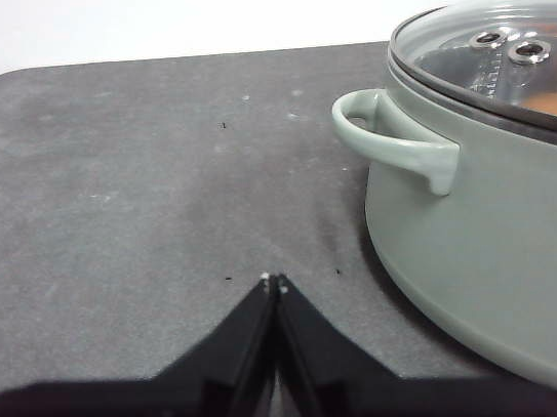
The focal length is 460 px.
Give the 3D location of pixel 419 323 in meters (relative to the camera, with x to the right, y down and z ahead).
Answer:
(0.081, 0.066, 0.273)

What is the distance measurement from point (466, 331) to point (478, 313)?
0.016m

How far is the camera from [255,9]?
0.701 metres

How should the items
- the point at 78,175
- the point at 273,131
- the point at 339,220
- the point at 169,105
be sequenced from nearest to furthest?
the point at 339,220 → the point at 78,175 → the point at 273,131 → the point at 169,105

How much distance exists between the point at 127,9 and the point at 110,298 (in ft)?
1.747

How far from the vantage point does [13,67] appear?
2.315 ft

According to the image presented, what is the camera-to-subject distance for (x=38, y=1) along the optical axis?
0.661 meters

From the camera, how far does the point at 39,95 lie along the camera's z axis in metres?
0.603

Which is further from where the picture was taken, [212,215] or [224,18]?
[224,18]

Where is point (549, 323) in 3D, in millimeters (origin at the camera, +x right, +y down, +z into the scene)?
(110, 47, 193)

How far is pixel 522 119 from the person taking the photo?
172mm

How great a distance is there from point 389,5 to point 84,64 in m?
0.479

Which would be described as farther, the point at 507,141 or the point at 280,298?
the point at 507,141

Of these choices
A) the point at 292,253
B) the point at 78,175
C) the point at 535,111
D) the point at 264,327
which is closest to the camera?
the point at 264,327

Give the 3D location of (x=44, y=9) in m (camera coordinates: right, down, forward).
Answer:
(-0.339, -0.289, 0.668)

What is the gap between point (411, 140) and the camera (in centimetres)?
21.4

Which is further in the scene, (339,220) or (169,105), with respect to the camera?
(169,105)

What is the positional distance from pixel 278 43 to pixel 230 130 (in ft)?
0.983

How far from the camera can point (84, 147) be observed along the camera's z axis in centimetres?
47.6

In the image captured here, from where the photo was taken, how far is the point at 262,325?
0.099m

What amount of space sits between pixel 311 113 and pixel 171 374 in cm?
46.7

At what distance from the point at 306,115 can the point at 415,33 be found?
0.813 ft

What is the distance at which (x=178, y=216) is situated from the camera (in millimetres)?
368
